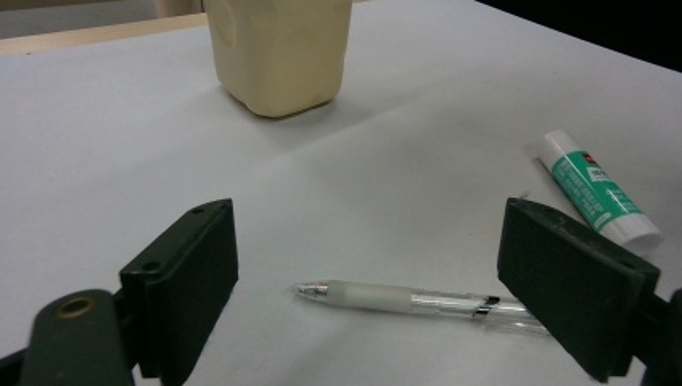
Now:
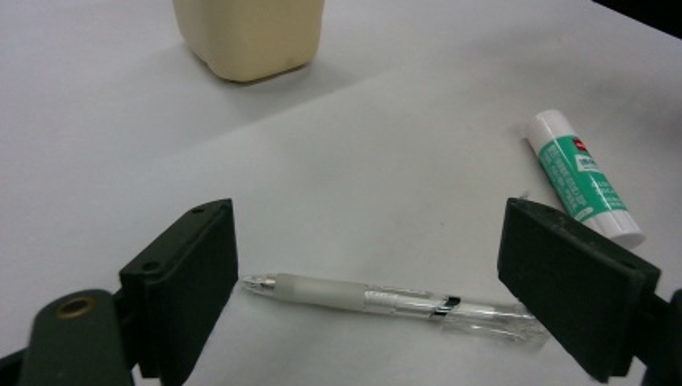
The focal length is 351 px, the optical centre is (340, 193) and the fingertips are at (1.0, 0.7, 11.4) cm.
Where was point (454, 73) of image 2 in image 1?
[464, 103]
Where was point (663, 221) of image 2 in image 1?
[677, 221]
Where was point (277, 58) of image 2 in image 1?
[305, 94]
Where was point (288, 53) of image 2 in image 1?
[315, 89]
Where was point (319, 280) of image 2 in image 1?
[368, 285]
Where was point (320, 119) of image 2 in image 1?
[348, 147]
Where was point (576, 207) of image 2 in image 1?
[594, 214]
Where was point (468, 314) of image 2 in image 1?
[509, 312]
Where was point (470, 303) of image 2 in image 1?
[509, 302]
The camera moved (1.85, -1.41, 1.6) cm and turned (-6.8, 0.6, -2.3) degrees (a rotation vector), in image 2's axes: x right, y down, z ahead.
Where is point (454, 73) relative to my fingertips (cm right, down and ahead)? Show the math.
In image 1: (464, 103)
Lens distortion: small
Without the rotation = (464, 103) rotated by (6.8, -0.6, 2.3) degrees = (469, 63)
Disparity in x = 469 - 454 = 15 px
Pixels from centre = 469 - 340 = 129 px
Depth = (focal length × move right - pixels from centre × move ahead) / disparity = (351 × 1.85 - 129 × 1.6) / 15 = (649.35 - 206.4) / 15 = 442.95 / 15 = 29.5 cm
Right of the camera = (x - centre x) × depth / focal length = (454 - 340) × 29.5 / 351 = 9.6 cm
Down from the camera = (y - centre y) × depth / focal length = (73 - 193) × 29.5 / 351 = -10.1 cm
Offset = (right, down, depth) - fingertips = (9.6, -10.1, 29.5) - (1.0, 0.7, 11.4) = (8.6, -10.8, 18.1) cm
Between the fingers? no
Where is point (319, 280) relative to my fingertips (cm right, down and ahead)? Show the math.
In image 1: (368, 285)
Lens distortion: small
Without the rotation = (368, 285) rotated by (6.8, -0.6, 2.3) degrees = (361, 243)
Disparity in x = 361 - 319 = 42 px
Pixels from centre = 361 - 340 = 21 px
Depth = (focal length × move right - pixels from centre × move ahead) / disparity = (351 × 1.85 - 21 × 1.6) / 42 = (649.35 - 33.6) / 42 = 615.75 / 42 = 14.7 cm
Right of the camera = (x - centre x) × depth / focal length = (319 - 340) × 14.7 / 351 = -0.9 cm
Down from the camera = (y - centre y) × depth / focal length = (280 - 193) × 14.7 / 351 = 3.6 cm
Offset = (right, down, depth) - fingertips = (-0.9, 3.6, 14.7) - (1.0, 0.7, 11.4) = (-1.9, 2.9, 3.3) cm
Between the fingers? no
